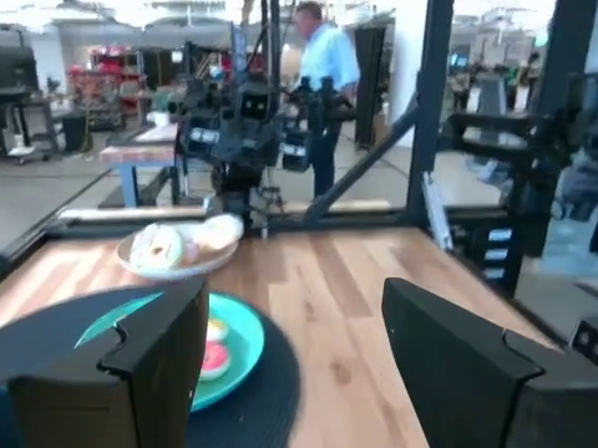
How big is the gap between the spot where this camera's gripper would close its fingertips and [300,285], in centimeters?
50.7

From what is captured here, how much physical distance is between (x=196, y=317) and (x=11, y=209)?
4.06 m

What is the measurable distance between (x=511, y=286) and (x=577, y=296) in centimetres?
198.6

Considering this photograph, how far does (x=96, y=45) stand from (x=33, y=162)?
1771 mm

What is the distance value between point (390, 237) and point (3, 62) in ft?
16.01

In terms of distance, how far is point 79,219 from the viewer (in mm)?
804

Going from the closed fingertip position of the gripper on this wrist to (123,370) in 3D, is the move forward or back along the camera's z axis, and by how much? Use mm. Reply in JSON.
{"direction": "back", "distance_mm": 54}

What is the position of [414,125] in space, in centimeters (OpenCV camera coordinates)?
(21.8, -18.8, 78.7)

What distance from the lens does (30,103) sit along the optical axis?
4.16 m

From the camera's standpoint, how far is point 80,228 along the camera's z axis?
2.535 feet

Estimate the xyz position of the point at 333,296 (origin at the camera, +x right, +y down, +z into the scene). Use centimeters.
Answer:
(4.8, 10.4, 58.2)

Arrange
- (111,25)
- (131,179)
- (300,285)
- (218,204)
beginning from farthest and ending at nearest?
(111,25), (131,179), (218,204), (300,285)

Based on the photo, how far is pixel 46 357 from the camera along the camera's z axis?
430 mm

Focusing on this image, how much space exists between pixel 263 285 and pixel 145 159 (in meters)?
1.35

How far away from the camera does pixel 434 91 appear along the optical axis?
0.77 metres

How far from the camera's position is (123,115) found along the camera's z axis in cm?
444.4

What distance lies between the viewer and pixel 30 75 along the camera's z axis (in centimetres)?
410.0

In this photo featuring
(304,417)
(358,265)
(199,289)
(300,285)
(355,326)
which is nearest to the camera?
(199,289)

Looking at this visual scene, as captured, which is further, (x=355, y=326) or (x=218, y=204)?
(x=218, y=204)

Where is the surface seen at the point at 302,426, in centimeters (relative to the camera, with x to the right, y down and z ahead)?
(0.2, 18.3, 36.3)

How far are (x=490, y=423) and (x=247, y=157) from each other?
0.56 meters

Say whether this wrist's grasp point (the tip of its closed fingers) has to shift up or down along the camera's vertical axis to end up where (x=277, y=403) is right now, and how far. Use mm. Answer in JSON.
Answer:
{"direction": "down", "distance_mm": 153}

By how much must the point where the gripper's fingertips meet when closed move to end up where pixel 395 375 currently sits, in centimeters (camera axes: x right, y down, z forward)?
(9.9, 13.9, 32.1)

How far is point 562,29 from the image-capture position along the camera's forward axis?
2.40m

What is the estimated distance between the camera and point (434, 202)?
31.41 inches

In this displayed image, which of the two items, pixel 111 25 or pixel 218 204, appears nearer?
pixel 218 204

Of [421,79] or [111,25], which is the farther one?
[111,25]
